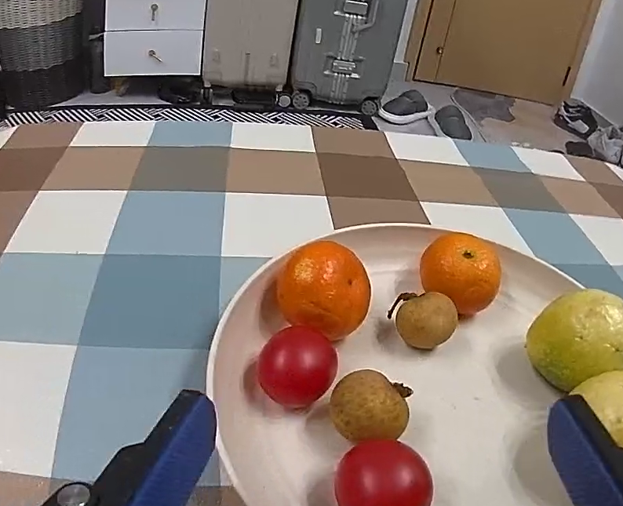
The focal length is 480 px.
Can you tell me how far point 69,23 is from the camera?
5.273 ft

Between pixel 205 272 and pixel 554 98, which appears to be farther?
pixel 554 98

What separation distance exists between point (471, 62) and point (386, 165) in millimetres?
2646

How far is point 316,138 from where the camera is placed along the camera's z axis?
0.379 meters

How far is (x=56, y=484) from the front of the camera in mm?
139

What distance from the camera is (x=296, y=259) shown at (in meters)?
0.193

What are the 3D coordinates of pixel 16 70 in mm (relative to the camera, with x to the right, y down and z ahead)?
(-1226, -731, 1594)

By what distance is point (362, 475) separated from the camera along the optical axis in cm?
13.1

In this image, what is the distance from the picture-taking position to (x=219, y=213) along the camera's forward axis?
0.281 m

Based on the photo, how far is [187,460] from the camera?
0.092m

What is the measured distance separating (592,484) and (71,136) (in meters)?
0.388

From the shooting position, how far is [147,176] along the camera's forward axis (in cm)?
30.5

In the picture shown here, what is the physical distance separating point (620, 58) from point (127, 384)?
308.3 centimetres

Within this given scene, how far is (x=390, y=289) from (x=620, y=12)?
311.9 centimetres

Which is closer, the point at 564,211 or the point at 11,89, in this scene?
the point at 564,211

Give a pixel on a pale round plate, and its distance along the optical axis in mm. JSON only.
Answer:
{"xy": [473, 402], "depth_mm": 186}

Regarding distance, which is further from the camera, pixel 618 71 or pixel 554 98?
pixel 554 98

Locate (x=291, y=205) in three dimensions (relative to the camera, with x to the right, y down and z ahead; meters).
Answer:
(-0.013, -0.029, 0.297)
